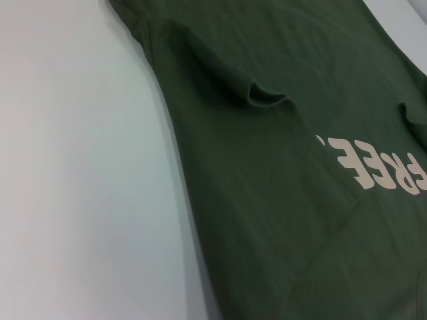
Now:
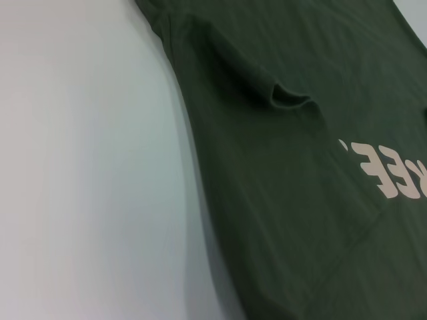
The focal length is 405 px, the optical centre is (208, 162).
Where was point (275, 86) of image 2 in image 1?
[252, 85]
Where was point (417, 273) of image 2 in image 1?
[396, 257]
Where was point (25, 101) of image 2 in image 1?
[12, 105]
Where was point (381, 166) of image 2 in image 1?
[357, 159]
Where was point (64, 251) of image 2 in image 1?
[56, 245]
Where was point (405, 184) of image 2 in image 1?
[381, 175]
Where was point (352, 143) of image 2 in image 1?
[329, 138]
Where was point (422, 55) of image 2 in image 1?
[395, 54]
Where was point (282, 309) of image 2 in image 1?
[266, 293]
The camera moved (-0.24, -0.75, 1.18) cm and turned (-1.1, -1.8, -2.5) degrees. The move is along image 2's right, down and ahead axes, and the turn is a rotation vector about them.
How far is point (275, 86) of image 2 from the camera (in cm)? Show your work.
Same point in image 1: (252, 85)
Lens distortion: small
Corrected for the turn = (252, 85) rotated by (1.1, 1.8, 2.5) degrees = (269, 79)
Shift in y = 79 − 86 = -7 px, too small to triangulate
Estimated depth ≈ 28.1 cm
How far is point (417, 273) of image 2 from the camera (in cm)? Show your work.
Same point in image 1: (396, 257)
Lens distortion: small
Corrected for the turn = (396, 257) rotated by (1.1, 1.8, 2.5) degrees = (407, 259)
Shift in y = 259 − 273 = -14 px
Pixels from centre = 259 − 162 = 97 px
Depth = (focal length × move down − pixels from centre × move ahead) / shift = (405 × (-0.75) − 97 × 1.18) / (-14) = (-303.75 − 114.46) / (-14) = -418.21 / (-14) = 29.9 cm
